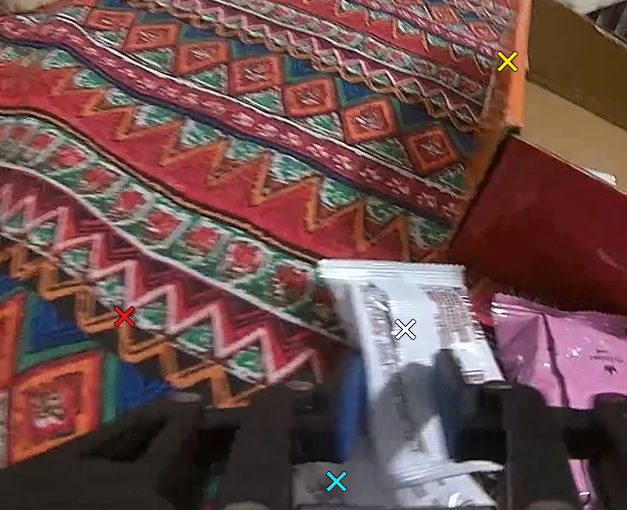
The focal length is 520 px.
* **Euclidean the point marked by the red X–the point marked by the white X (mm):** 96
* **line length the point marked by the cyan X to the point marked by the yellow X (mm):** 205
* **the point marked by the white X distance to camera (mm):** 168
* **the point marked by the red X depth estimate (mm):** 172
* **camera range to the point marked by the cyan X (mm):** 138
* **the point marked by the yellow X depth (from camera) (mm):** 232
